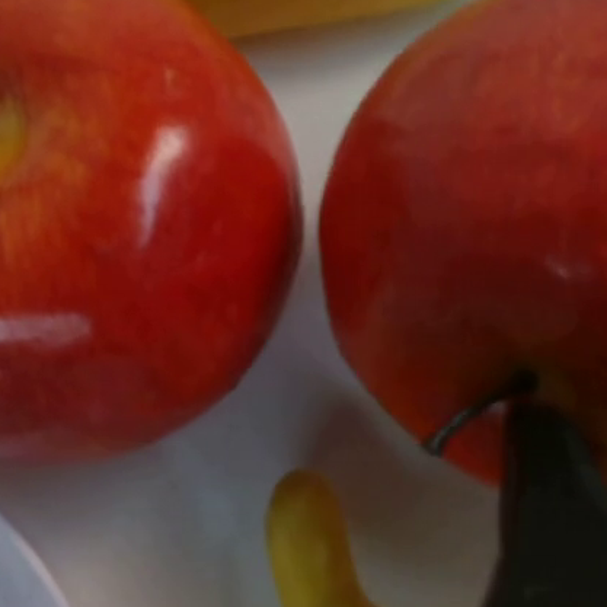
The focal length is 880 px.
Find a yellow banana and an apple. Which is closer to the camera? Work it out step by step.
Yellow banana: pixel (320, 591), depth ≈ 15.4 cm
Apple: pixel (101, 203), depth ≈ 11.4 cm
Compare the depths: 11.4 < 15.4
Answer: apple
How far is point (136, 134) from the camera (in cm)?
11.8
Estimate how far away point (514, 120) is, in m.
0.10
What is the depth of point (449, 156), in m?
0.10
